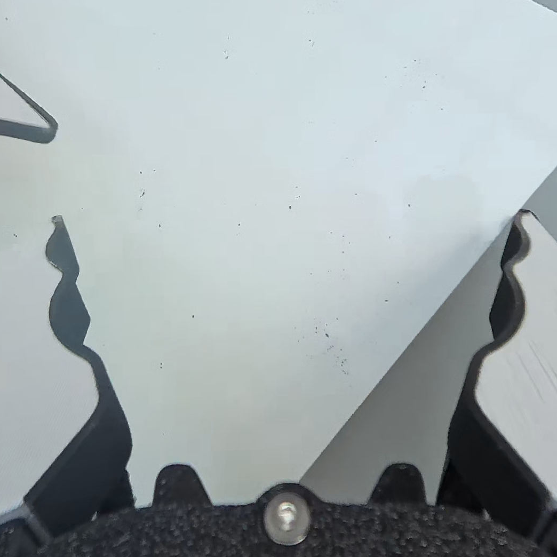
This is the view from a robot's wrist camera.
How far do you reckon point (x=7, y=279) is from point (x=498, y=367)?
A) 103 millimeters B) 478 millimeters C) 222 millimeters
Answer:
A)
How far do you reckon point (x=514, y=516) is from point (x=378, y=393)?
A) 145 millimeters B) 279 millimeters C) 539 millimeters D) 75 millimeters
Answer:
A)
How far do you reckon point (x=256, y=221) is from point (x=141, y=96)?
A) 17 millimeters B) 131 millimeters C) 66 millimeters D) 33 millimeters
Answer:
C)
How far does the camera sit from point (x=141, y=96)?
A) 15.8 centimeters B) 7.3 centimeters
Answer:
A)
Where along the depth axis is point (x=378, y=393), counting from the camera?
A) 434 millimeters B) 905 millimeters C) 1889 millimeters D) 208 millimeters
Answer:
D)
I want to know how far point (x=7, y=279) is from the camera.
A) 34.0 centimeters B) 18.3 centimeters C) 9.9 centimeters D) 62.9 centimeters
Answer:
C)
